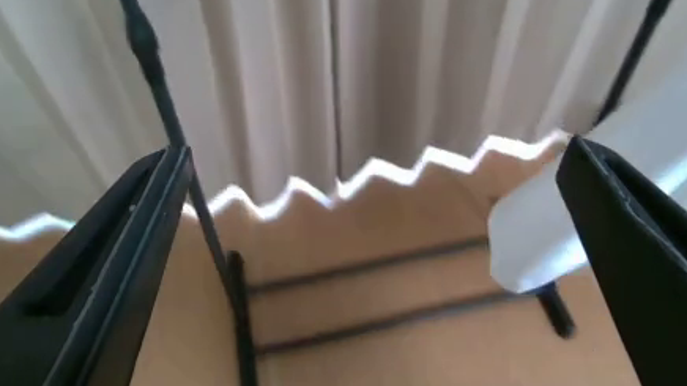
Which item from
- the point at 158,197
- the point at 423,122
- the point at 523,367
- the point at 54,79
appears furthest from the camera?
the point at 423,122

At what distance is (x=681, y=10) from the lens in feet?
4.257

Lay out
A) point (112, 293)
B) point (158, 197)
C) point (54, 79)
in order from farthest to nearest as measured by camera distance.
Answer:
1. point (54, 79)
2. point (158, 197)
3. point (112, 293)

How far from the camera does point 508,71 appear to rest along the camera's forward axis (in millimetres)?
1384

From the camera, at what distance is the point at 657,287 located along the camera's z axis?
15.9cm

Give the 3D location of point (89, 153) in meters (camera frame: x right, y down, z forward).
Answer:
(-0.594, -0.092, 1.184)

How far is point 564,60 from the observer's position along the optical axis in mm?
1330

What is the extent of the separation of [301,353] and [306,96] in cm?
61.1

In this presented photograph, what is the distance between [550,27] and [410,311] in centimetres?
78.6

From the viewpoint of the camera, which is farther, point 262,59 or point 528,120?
point 528,120

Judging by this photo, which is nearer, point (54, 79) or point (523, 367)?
point (54, 79)

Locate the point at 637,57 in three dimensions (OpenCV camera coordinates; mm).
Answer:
(471, -218, 823)

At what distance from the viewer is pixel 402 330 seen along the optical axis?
1.261 m

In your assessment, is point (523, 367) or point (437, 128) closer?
point (523, 367)

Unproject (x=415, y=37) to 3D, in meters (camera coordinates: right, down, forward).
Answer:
(0.160, -0.353, 1.156)

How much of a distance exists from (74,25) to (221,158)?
0.473 metres

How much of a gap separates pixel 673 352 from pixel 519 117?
1458 mm

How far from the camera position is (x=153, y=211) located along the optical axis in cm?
18.4

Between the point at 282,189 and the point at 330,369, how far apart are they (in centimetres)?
51.9

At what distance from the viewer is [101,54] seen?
1027mm

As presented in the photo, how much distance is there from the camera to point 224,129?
1.252 m

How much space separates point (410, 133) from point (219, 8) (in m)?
0.623

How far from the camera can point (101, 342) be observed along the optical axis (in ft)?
0.436
